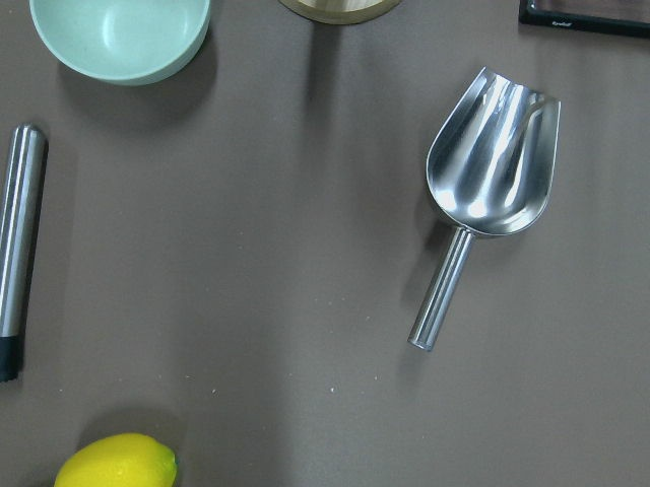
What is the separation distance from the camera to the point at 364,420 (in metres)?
0.387

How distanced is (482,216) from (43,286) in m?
0.365

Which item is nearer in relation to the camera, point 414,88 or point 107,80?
point 107,80

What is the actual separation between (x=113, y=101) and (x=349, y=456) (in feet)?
1.174

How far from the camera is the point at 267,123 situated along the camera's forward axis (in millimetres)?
400

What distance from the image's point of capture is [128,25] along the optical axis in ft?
1.310

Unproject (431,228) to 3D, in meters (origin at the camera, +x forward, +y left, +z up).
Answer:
(0.396, -0.088, 0.011)

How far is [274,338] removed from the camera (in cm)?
39.0

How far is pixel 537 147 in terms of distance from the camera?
0.374 m

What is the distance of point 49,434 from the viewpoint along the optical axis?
0.384 metres

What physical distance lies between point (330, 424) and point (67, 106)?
1.144 ft

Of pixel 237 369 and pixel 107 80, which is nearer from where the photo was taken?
pixel 107 80

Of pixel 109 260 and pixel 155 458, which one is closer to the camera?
pixel 155 458

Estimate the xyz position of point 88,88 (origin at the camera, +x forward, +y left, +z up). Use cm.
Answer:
(40.1, 20.3, 13.1)

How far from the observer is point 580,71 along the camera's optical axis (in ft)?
1.327

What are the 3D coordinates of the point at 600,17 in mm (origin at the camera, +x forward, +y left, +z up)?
(394, -232, 190)

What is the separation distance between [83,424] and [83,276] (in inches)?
4.79

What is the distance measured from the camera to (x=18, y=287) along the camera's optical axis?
0.378 metres

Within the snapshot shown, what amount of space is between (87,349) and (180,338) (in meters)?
0.077

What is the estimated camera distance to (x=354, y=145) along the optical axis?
1.310ft

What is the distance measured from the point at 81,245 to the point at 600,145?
1.469 ft
